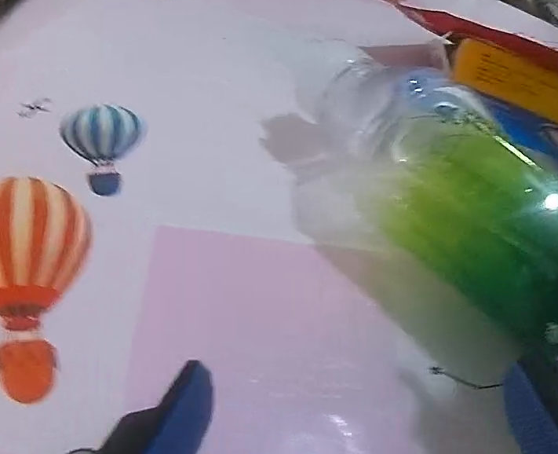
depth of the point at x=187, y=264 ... 178 mm.
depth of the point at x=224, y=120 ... 241 mm.
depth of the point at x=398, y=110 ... 172 mm.
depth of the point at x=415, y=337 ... 175 mm.
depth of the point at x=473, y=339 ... 178 mm.
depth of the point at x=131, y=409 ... 137 mm.
